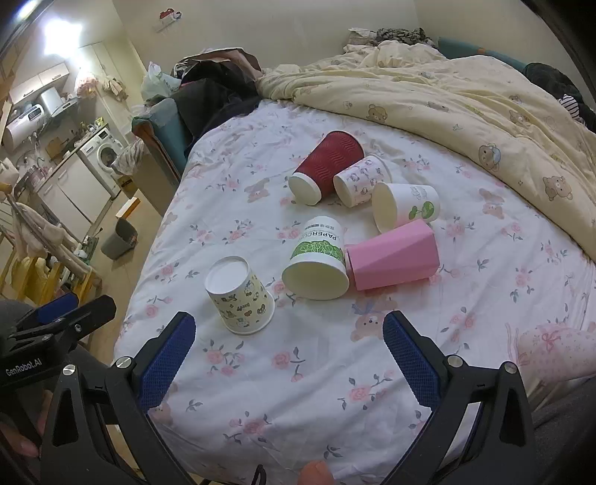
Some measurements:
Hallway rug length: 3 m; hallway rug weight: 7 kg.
Prompt: distance camera the yellow patterned cup seen at (x=240, y=298)
Measure in cm.
Response: About 22.3 centimetres

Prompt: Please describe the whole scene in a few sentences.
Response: Several cups, including a dark red one and a pink one, sit on a white sheet with pink flowers, most of them lying on their sides. A cream blanket with animal prints is bunched up along the back and right of the bed. On the left, a kitchen area with a front-loading washing machine and white cabinets can be seen, and the gripper's blue-padded jaws are in the foreground.

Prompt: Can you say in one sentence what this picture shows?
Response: An open gripper faces several cups scattered on a floral bed sheet in a home.

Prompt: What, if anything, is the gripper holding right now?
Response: The gripper is open and isn't holding anything.

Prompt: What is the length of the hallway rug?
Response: 3 m

